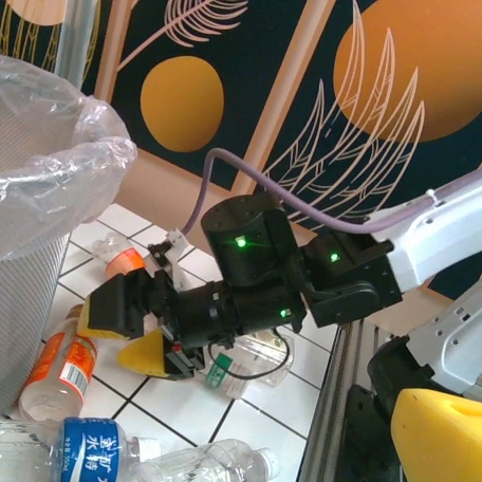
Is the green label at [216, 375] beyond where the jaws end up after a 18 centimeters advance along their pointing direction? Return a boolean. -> true
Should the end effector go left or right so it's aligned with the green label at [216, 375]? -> right
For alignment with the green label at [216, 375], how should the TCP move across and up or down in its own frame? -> 3.7 centimeters right, 27.6 centimeters down
